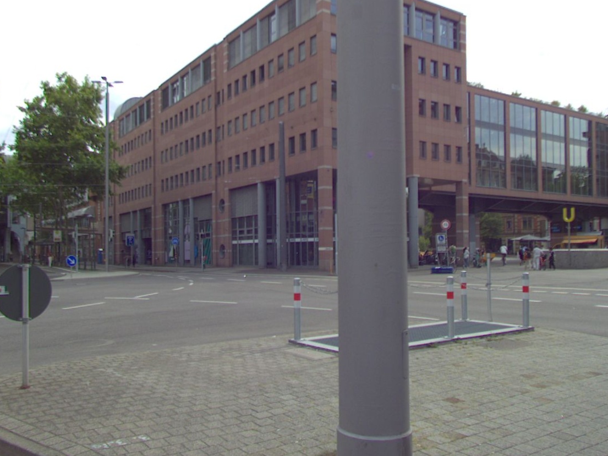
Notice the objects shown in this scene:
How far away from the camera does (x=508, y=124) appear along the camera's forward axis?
58157 millimetres

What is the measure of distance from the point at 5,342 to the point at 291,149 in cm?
3618

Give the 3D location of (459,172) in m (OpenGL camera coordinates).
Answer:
(12.42, 4.29, -44.76)

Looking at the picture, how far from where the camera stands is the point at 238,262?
47.2 metres

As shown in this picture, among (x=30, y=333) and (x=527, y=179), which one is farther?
(x=527, y=179)

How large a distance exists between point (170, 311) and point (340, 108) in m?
11.0

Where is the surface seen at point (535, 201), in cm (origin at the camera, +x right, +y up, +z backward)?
(2679, 294, -6479)

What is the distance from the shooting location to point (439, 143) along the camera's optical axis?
43.6 meters

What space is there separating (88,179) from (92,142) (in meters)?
5.52

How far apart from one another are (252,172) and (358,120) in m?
41.5

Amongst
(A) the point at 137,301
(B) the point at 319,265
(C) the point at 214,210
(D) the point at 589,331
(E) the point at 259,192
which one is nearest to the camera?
(D) the point at 589,331

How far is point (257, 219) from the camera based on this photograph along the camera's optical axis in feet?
146

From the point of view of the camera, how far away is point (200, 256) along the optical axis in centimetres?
5400

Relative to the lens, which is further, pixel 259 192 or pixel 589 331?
pixel 259 192

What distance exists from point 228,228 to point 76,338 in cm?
3846

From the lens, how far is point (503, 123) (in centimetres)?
5767

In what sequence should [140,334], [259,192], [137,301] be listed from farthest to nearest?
[259,192]
[137,301]
[140,334]

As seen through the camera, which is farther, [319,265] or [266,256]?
[266,256]

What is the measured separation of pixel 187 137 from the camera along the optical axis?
55441 millimetres

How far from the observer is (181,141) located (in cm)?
5663

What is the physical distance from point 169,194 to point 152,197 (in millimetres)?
5418

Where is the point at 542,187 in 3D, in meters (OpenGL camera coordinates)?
(25.92, 4.22, -61.06)

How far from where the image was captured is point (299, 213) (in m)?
41.7
